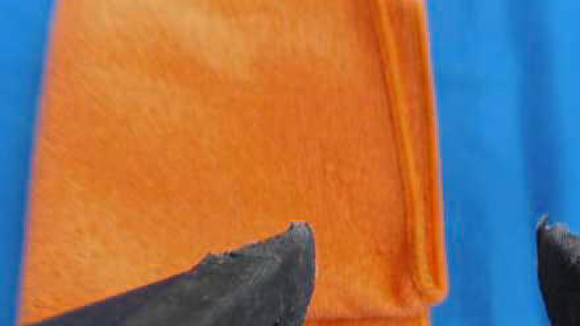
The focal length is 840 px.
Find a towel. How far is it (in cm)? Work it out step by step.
Position in the image: (220, 110)
Endpoints: (34, 151), (437, 153)
Size in the image = √((437 - 34)² + (153 - 151)²) = 403 px
Actual size ≈ 14.6 cm
Depth = focal length · actual size / size in the image = 840 · 14.6 / 403 = 30.4 cm
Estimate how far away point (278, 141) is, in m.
0.315
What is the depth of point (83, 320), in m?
0.104
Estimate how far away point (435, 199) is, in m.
0.309
